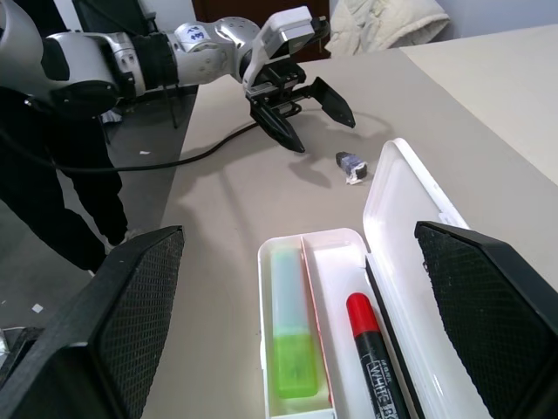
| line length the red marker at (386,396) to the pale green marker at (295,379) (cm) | 5.5 |
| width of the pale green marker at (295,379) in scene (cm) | 2.4 |
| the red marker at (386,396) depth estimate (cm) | 20.4 |
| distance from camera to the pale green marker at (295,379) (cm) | 21.5 |
